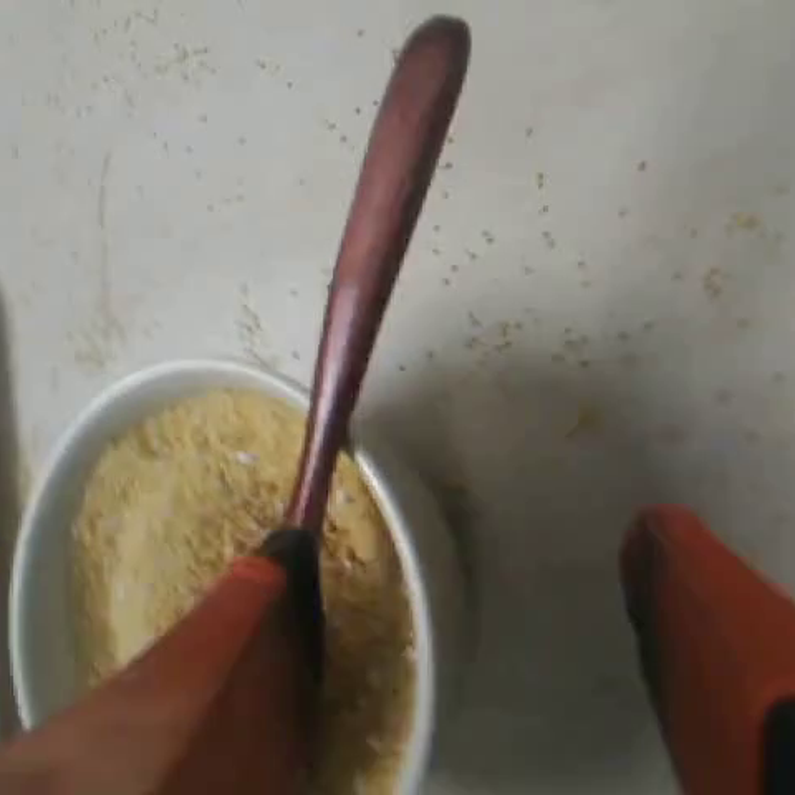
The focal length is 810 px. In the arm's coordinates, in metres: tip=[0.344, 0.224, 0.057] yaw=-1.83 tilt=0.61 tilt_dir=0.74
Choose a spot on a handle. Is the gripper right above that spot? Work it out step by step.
Handle: at (423, 91)
Going straight down, the gripper lands at: (634, 504)
Gap right in the image ≈ -0.017 m
Gap up in the image ≈ 0.077 m
Image right, in the arm's axes = (cos(yaw), sin(yaw)) = (cos(-1.83), sin(-1.83)) = (-0.256, -0.967)
Image up, in the arm's axes = (-sin(yaw), cos(yaw)) = (0.967, -0.256)
Move = gap right × image right + gap up × image up = -0.017 × (-0.256, -0.967) + 0.077 × (0.967, -0.256) = (0.079, -0.003) m
Target = tip + move = (0.344, 0.224) + (0.079, -0.003) = (0.423, 0.221) m
Length of the move = √(0.079² + (-0.003)²) = 0.079 m
Lined up (within 0.02 m)? 0.079 ≥ 0.02, so no
